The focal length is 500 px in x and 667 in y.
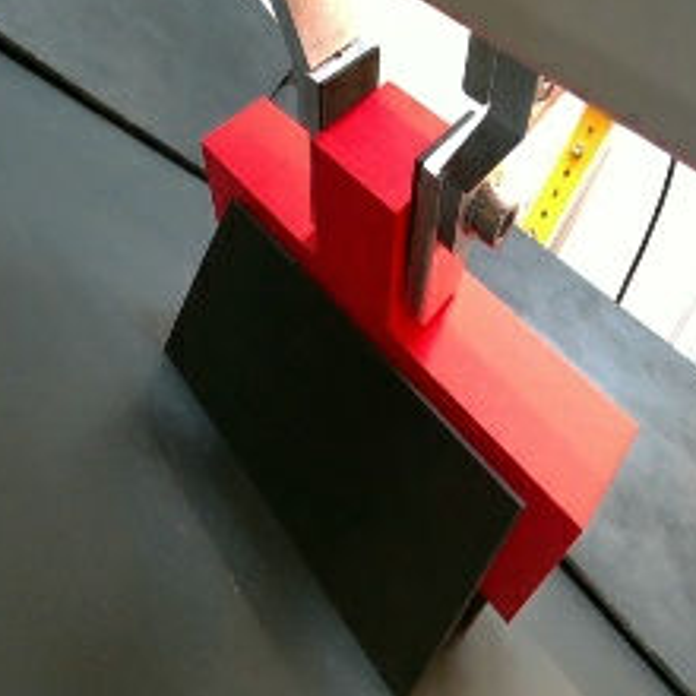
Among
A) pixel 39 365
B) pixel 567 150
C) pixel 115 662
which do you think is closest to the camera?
pixel 115 662

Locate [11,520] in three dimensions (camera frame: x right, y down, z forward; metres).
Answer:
(-0.062, 0.024, 0.091)

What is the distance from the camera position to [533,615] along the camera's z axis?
228 millimetres

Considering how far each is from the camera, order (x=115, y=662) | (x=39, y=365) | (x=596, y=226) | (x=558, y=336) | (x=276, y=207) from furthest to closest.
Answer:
(x=596, y=226), (x=558, y=336), (x=276, y=207), (x=39, y=365), (x=115, y=662)

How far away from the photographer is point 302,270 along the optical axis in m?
0.155

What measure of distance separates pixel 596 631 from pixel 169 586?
0.257 m

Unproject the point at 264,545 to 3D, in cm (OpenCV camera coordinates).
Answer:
(-2.3, 4.0, 13.5)

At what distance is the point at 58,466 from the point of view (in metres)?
0.107

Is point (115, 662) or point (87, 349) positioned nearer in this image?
point (115, 662)

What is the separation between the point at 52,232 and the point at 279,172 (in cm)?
9.2

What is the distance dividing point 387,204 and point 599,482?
7.4cm

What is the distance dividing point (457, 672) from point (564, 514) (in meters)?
0.059

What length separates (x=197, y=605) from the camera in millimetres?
105

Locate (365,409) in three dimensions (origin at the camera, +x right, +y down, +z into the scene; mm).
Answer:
(5, 13, 137)

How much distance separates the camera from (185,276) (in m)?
0.254

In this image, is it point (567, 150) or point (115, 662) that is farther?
point (567, 150)

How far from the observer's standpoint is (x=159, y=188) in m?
0.359

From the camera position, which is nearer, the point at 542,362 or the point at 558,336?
the point at 542,362

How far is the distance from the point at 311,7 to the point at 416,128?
3.5 centimetres

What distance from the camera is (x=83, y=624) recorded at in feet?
0.280

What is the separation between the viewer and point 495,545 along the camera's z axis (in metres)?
0.117

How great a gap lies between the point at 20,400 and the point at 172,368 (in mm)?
62

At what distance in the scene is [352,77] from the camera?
0.431 feet
